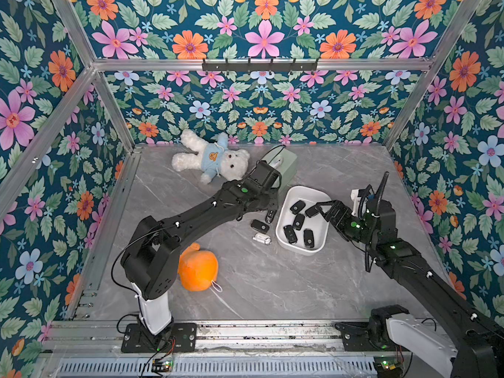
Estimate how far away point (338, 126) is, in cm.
119.3
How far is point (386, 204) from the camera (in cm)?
65.2
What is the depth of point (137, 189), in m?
1.09
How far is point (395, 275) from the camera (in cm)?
57.6
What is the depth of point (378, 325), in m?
0.66
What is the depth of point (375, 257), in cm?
62.0
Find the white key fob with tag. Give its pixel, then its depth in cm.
(260, 237), 93.7 cm
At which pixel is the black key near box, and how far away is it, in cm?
(291, 232), 94.1 cm
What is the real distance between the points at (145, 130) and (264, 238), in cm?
70.9
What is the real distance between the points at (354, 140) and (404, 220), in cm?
41.5
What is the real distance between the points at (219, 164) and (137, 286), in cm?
63.1
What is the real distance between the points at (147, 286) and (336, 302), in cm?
59.7
